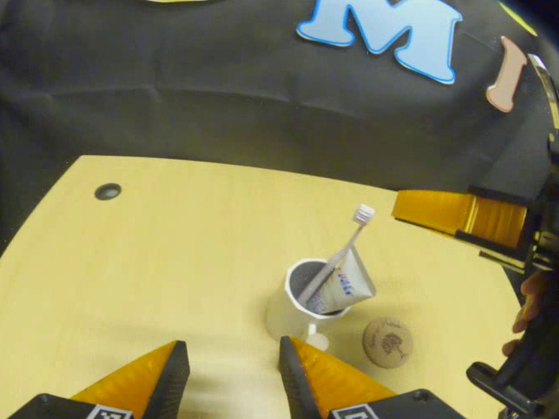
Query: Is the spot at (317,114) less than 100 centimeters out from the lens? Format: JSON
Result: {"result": true}
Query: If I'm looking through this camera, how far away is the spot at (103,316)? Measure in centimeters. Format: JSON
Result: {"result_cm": 24.6}
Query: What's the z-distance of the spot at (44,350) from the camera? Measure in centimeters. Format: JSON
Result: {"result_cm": 17.2}
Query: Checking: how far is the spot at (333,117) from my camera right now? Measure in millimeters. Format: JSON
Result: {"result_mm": 596}
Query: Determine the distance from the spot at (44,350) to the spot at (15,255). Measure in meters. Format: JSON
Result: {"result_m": 0.217}
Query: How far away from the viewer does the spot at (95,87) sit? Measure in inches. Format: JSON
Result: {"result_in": 19.1}
